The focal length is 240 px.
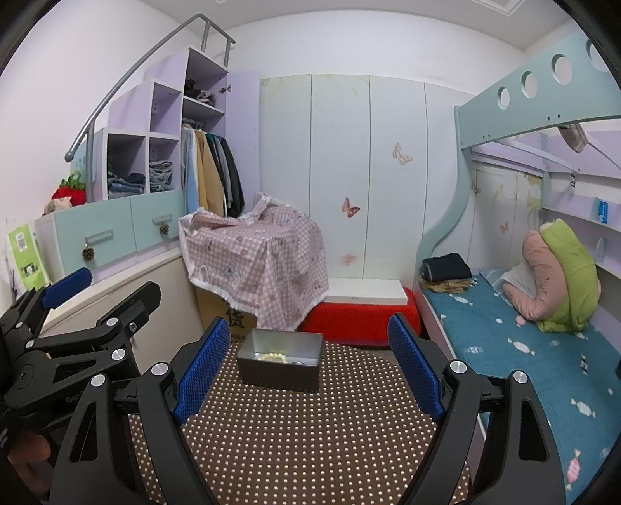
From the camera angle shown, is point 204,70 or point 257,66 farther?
point 257,66

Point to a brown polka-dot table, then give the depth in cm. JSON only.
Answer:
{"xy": [310, 438], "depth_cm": 28.4}

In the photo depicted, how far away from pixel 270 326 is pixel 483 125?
4.985 feet

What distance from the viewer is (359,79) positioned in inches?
51.10

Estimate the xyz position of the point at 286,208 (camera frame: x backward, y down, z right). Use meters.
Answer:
(-1.521, -0.327, -0.124)

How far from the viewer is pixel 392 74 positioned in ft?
4.067

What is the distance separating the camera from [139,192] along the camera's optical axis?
2.804ft

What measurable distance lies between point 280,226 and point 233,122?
2.923 feet

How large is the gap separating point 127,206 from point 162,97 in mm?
708

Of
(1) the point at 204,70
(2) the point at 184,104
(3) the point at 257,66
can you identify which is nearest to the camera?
(2) the point at 184,104

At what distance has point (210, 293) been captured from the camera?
1.116 meters

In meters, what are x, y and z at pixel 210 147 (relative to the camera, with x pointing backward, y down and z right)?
(-1.251, -0.665, -0.572)

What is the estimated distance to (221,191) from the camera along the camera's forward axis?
4.313 feet

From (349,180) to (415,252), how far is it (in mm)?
689

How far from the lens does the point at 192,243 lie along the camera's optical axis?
3.398 ft

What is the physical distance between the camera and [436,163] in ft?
4.513

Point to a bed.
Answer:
(524, 349)

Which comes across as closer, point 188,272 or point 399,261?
point 188,272

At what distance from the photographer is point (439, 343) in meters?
1.013

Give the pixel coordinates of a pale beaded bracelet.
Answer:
(273,355)
